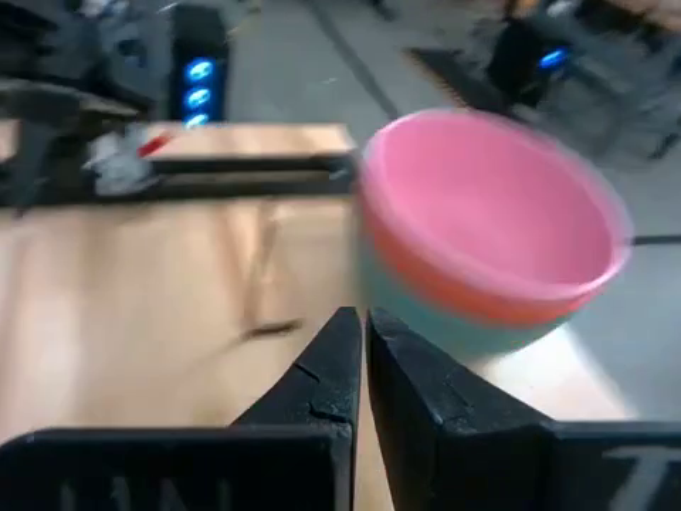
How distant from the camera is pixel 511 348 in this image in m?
0.249

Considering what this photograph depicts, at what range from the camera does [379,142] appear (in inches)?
10.67

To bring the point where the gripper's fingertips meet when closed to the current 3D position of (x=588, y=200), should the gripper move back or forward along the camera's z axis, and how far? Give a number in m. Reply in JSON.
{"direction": "forward", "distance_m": 0.175}

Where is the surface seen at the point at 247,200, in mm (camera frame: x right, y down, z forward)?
(-122, -72, 602)

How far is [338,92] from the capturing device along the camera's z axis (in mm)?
2855

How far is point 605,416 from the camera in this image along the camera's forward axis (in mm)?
473

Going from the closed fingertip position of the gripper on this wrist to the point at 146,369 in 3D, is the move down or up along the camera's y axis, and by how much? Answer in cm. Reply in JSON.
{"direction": "down", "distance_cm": 8.2}

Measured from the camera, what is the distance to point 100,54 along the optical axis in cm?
27.1

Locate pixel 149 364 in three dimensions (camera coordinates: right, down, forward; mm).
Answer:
(-171, 97, 406)

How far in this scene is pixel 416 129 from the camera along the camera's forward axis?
292 mm

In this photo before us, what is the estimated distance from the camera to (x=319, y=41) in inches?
135.21

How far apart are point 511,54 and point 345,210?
10.750ft

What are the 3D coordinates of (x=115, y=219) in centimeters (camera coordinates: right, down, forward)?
(-26.0, -4.2, 52.3)

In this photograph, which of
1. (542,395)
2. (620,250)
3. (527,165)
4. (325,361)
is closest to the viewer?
(325,361)

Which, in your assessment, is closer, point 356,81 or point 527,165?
point 527,165

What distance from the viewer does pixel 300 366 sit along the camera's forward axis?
0.074 meters

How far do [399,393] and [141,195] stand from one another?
0.539m

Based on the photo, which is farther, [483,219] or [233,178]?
[233,178]

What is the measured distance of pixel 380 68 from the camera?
329.4 centimetres

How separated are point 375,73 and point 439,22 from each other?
1.650 m

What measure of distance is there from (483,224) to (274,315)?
0.242m

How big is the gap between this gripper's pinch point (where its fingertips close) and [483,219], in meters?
0.237

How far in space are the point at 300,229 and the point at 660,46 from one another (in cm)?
360.9

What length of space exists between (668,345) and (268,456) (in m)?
2.276

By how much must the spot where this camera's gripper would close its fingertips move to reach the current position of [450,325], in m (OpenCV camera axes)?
(0.049, 0.017, 0.128)

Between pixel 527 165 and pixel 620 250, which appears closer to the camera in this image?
pixel 620 250

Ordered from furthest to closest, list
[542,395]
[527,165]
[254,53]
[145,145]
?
1. [254,53]
2. [145,145]
3. [542,395]
4. [527,165]
